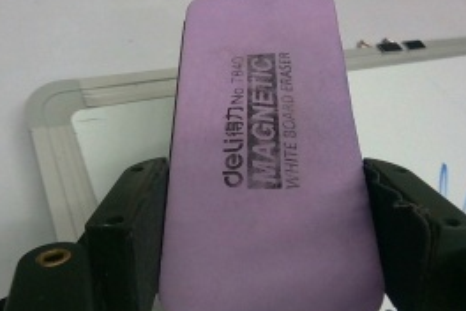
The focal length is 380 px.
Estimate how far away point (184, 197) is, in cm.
8.8
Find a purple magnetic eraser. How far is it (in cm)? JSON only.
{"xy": [270, 267], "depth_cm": 8.0}
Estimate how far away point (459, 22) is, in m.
0.33
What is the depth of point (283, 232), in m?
0.08
